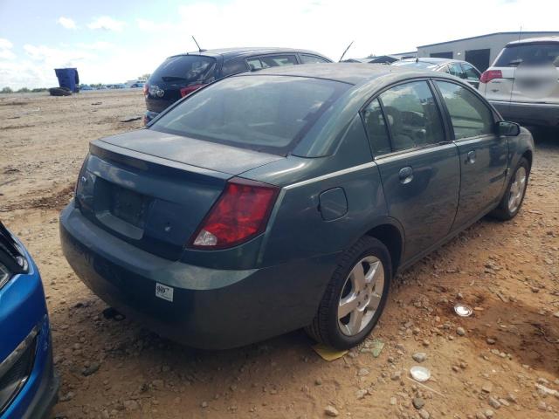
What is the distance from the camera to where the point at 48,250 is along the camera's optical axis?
398cm

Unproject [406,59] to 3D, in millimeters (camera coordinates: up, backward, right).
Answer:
(3653, -10961, 3099)

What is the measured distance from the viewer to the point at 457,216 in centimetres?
349

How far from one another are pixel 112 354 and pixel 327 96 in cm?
198

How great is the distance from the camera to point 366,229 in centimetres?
244

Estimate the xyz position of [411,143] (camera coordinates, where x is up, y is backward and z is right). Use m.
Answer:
(0.43, -2.93, 0.86)

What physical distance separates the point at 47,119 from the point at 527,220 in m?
14.3

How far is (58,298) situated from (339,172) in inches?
88.7

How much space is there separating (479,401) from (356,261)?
94cm

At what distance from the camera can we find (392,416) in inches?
87.1

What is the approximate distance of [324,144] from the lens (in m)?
2.34

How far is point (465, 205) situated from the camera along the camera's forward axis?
11.7 ft

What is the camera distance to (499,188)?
4.09 metres

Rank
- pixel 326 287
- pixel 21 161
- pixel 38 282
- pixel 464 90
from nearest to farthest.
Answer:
pixel 38 282
pixel 326 287
pixel 464 90
pixel 21 161

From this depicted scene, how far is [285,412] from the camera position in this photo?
2242mm

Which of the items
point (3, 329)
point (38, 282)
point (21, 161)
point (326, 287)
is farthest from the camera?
point (21, 161)

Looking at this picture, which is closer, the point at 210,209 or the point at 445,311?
the point at 210,209

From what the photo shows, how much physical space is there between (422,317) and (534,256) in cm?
155

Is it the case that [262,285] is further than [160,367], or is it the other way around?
[160,367]

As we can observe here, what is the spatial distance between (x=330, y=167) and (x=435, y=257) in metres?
2.04

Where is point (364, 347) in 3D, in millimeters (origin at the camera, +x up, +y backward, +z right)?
(-838, -2721, 515)

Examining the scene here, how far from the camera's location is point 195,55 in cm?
689

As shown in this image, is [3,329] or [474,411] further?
[474,411]
